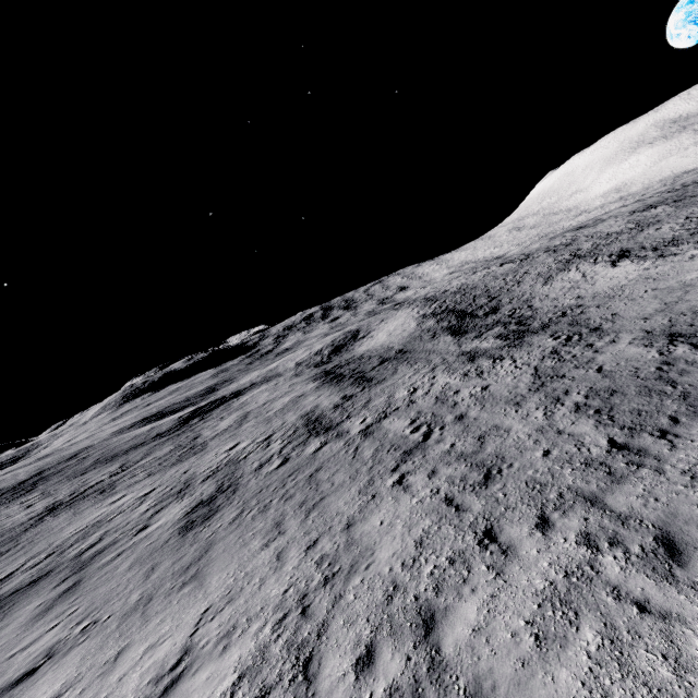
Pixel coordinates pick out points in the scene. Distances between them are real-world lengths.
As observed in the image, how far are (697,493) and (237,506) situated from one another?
46.9ft

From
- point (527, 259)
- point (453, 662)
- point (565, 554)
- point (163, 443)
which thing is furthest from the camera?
point (527, 259)

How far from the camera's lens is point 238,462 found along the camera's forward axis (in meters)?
20.6

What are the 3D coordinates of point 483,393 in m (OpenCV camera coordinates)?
(6.24, 2.05, 16.17)

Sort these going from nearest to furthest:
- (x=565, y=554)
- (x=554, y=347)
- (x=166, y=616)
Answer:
(x=565, y=554)
(x=166, y=616)
(x=554, y=347)

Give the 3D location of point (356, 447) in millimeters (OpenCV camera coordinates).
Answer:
(321, 4465, 15789)

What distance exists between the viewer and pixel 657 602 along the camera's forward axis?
4641mm

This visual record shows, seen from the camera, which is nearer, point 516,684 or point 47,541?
point 516,684

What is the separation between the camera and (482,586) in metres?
6.07

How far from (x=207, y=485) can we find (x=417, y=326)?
33006mm

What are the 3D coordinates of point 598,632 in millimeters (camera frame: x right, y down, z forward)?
(3269, 3713, 4578)

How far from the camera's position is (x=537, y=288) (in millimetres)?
40531

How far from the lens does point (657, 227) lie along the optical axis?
43.8 m

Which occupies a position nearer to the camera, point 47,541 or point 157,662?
point 157,662

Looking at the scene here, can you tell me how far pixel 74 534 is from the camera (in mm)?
19562

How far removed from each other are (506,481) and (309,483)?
7.82 metres

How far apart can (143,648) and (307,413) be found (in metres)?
17.5

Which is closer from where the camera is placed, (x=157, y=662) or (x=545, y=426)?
(x=157, y=662)

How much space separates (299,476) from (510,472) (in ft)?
29.7

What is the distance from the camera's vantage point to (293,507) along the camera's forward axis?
12414 millimetres

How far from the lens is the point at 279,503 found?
43.5ft

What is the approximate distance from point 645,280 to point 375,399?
75.2 ft

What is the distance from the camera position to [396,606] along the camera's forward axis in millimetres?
6375
